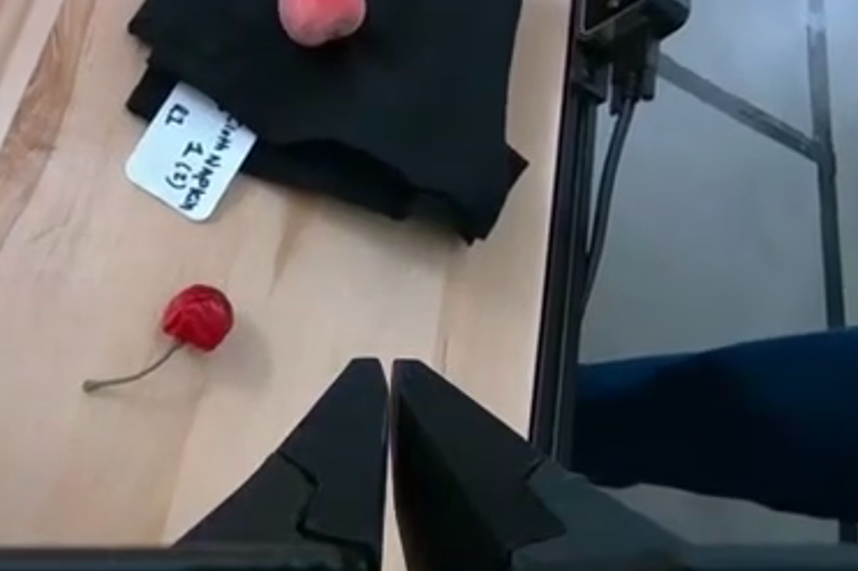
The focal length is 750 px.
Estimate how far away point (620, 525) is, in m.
0.06
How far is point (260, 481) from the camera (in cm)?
6.9
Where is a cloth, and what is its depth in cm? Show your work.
Location: (385, 100)
Endpoints: (141, 7), (512, 42)
Apparent size = √((512 − 141)² + (42 − 7)²) = 373 px
True size ≈ 16.4 cm
Depth = focal length × true size ÷ apparent size = 750 × 16.4 ÷ 373 = 33.0 cm
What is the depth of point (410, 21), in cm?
33.2
